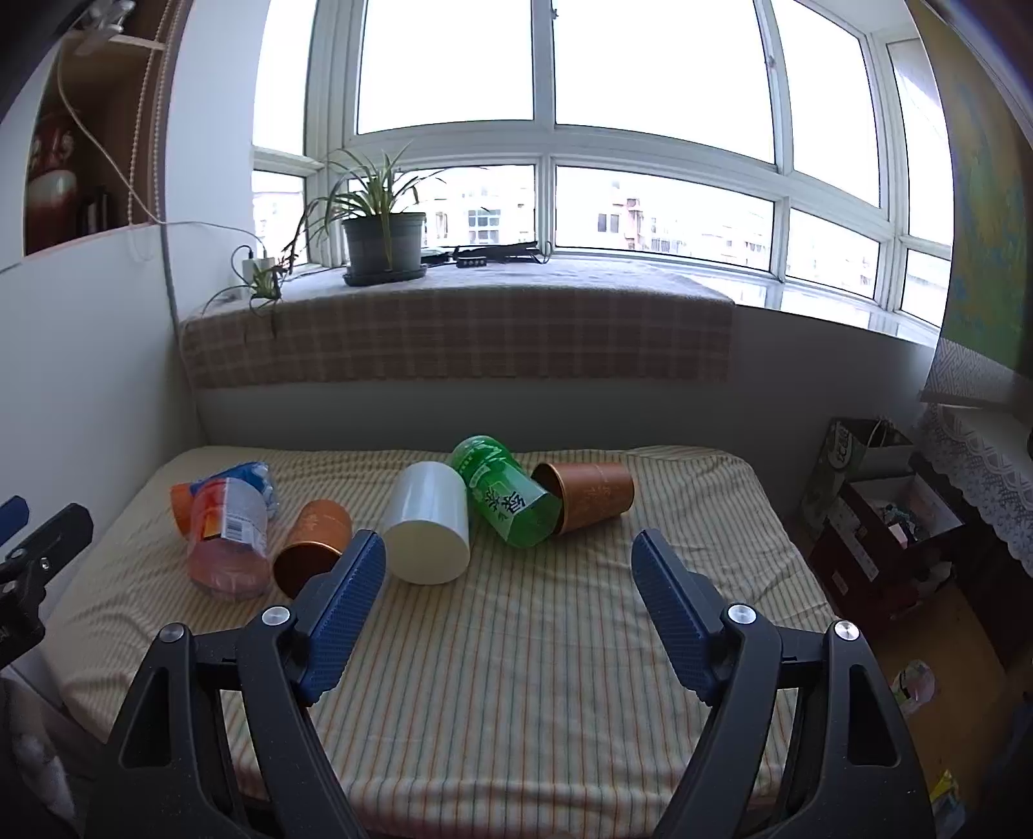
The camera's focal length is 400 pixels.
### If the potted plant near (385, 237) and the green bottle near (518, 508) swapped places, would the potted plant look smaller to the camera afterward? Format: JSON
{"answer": "no"}

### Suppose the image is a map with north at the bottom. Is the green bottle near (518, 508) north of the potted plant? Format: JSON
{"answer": "yes"}

